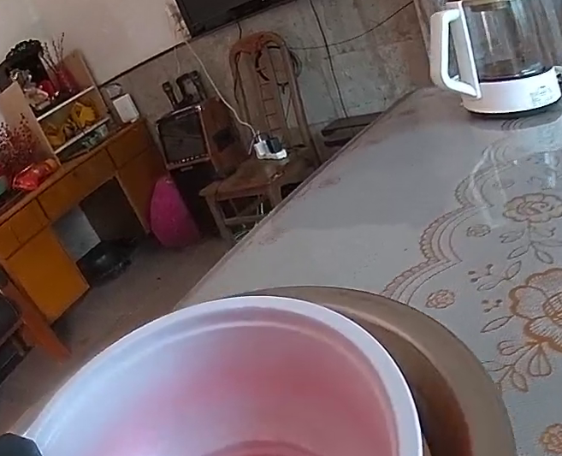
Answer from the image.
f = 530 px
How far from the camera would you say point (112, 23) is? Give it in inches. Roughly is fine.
108 in
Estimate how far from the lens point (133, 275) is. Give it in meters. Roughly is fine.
2.87 m
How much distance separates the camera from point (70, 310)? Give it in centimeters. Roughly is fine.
284 cm
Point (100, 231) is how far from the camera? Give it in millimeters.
3190 mm
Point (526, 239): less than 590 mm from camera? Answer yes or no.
yes
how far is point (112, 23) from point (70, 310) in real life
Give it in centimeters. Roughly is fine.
165 cm
